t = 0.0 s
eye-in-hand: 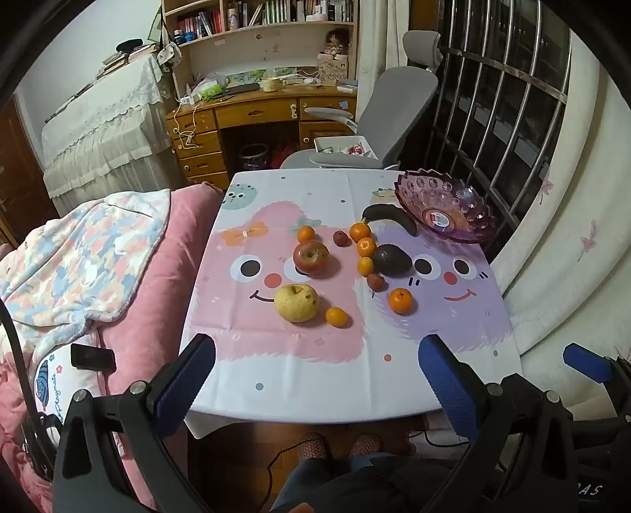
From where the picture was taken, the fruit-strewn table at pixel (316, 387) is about thirty-five centimetres away.
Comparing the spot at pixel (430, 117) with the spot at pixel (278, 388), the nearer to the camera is the spot at pixel (278, 388).
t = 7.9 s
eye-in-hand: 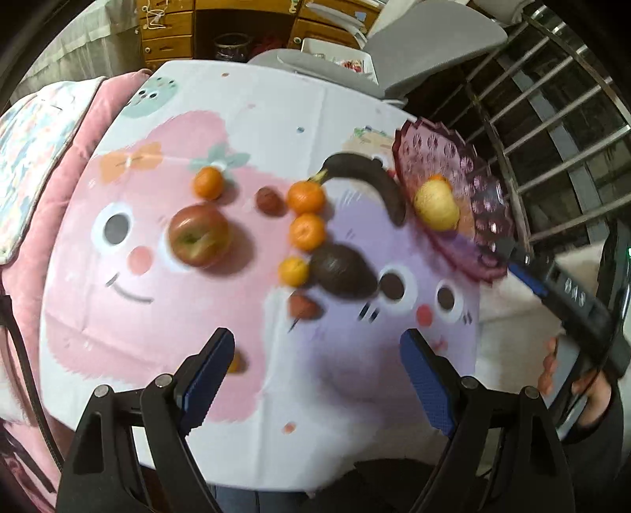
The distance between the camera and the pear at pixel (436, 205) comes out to twenty-nine centimetres.
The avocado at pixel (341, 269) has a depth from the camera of twenty-four centimetres.
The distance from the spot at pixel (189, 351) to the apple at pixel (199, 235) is twelve centimetres.
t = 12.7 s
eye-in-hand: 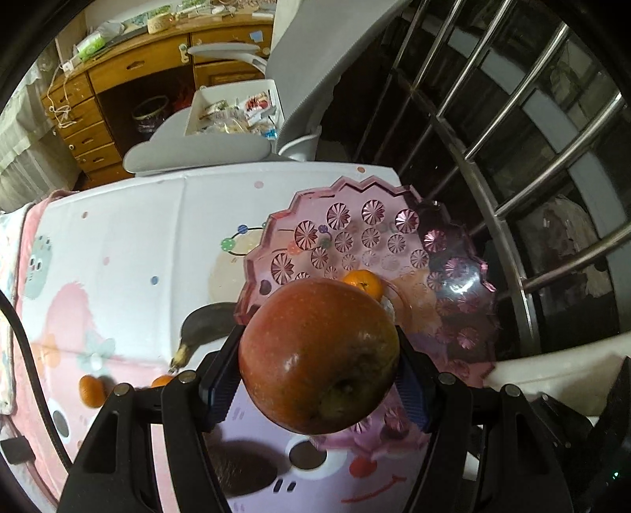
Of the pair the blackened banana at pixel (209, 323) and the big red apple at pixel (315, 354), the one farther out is the blackened banana.
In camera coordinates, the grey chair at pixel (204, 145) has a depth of thirty centimetres.
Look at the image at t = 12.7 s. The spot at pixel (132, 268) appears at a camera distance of twenty-four centimetres.
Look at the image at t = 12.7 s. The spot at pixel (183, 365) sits twenty-one centimetres from the camera.
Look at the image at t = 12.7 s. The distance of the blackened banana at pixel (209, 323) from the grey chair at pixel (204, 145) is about twenty-five centimetres.
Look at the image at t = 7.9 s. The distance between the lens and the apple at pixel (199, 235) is twenty centimetres.
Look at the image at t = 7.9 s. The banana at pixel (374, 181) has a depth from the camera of thirty-one centimetres.
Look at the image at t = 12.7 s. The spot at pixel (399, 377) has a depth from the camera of nine centimetres.
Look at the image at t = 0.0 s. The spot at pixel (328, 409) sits thirty-three centimetres from the camera.
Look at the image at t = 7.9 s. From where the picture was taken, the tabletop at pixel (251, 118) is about thirty-one centimetres away.
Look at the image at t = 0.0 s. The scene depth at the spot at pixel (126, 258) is sixty-six centimetres.
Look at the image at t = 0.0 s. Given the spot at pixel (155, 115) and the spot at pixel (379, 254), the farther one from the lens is the spot at pixel (155, 115).
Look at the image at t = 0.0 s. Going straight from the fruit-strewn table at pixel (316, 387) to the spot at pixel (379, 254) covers twenty-six centimetres.
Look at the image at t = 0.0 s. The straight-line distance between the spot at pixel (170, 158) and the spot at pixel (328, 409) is one hundred seventy-five centimetres.
